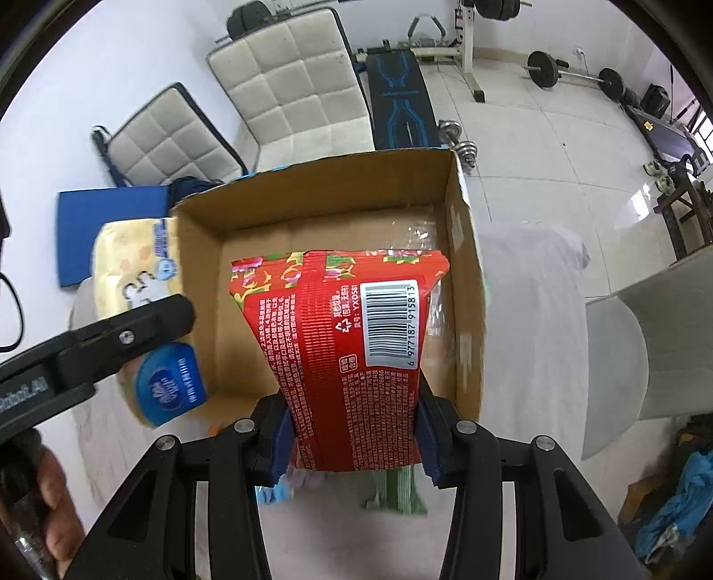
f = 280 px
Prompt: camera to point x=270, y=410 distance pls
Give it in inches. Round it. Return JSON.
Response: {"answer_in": 4}

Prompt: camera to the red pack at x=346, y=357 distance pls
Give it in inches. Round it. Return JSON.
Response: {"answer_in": 3}

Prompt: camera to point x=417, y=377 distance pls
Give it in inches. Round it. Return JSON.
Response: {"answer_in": 4}

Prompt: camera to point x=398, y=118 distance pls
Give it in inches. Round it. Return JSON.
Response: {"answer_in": 42}

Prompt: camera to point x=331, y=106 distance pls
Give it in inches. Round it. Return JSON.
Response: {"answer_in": 29}

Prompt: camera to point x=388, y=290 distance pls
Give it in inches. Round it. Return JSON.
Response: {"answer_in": 3}

